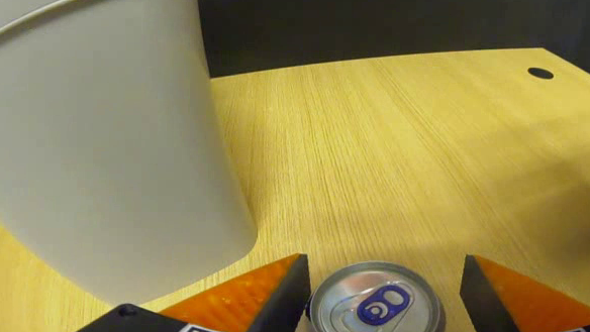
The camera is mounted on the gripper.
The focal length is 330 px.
Distance of the spot at (x=474, y=291) from the lens? No need to be exact. Say it as you would aloud.

one hundred twenty-two millimetres

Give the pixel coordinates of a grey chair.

grey chair not visible

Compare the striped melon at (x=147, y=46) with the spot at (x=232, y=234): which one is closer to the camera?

not in view

From the camera, how far is the wooden desktop at (x=445, y=153)? No need to be exact. Say it as you would aloud.

three hundred thirty-nine millimetres

